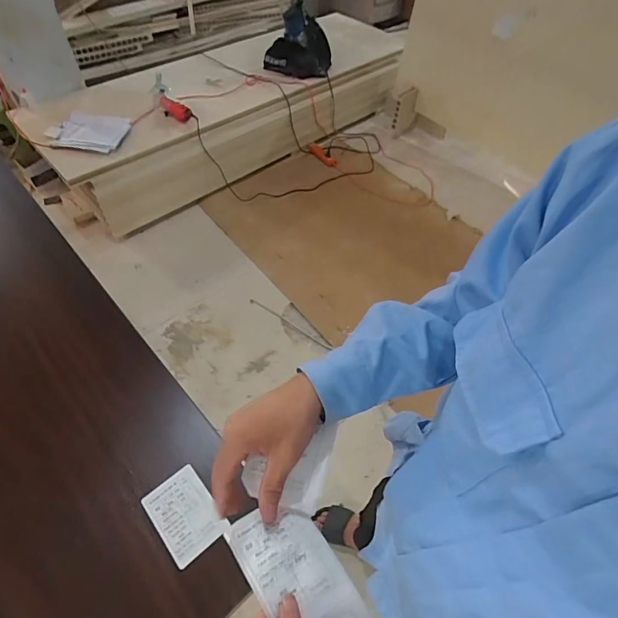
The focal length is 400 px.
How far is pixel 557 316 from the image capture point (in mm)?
259

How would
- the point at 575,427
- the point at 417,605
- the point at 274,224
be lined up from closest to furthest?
the point at 575,427
the point at 417,605
the point at 274,224

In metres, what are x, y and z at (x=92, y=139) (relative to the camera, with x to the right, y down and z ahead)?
(-1.124, -0.883, 2.092)

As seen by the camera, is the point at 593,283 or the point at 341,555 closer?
the point at 593,283

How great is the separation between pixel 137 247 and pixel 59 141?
23.97 inches

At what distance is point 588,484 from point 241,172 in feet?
7.641

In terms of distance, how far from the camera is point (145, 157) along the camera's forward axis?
1865 mm

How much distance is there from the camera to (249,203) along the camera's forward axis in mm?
2291

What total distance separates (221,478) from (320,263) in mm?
1646

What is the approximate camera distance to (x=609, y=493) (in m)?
0.208

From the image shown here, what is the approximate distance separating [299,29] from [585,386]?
2742 millimetres

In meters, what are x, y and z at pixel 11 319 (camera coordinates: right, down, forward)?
(-0.539, 0.019, 0.730)

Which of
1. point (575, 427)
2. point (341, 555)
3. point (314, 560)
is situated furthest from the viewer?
point (341, 555)

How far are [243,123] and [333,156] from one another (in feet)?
2.161

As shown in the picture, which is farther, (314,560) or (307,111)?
(307,111)

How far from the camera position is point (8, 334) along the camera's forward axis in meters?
0.715

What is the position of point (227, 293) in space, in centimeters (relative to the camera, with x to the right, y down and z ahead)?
(-37.6, -7.3, 186.6)

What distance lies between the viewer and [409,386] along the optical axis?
438 millimetres

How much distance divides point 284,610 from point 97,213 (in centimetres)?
228.6

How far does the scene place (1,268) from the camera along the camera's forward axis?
2.603 ft

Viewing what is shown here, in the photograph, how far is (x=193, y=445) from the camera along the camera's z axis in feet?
1.928

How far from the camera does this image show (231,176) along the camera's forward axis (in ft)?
7.502

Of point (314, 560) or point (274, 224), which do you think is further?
point (274, 224)
